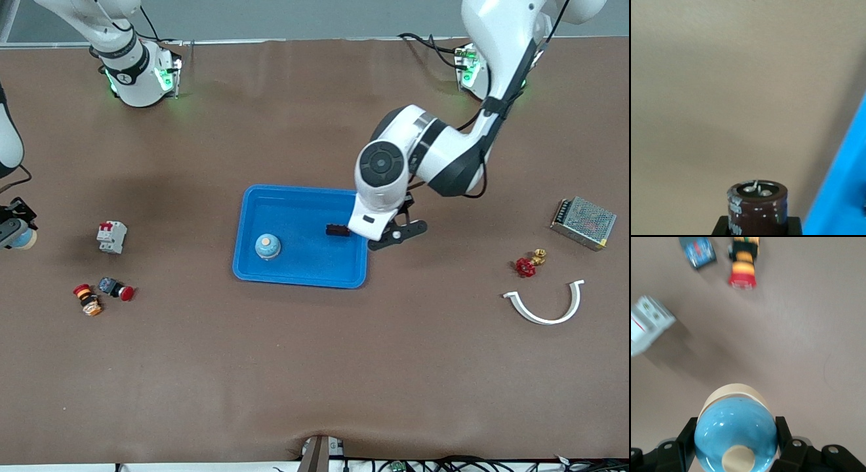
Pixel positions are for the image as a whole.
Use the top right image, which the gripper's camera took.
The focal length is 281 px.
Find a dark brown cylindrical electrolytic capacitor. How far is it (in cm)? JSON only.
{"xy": [756, 231], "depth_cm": 13.0}
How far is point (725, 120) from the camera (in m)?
0.279
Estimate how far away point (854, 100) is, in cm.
25.2
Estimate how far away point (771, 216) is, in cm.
13.0
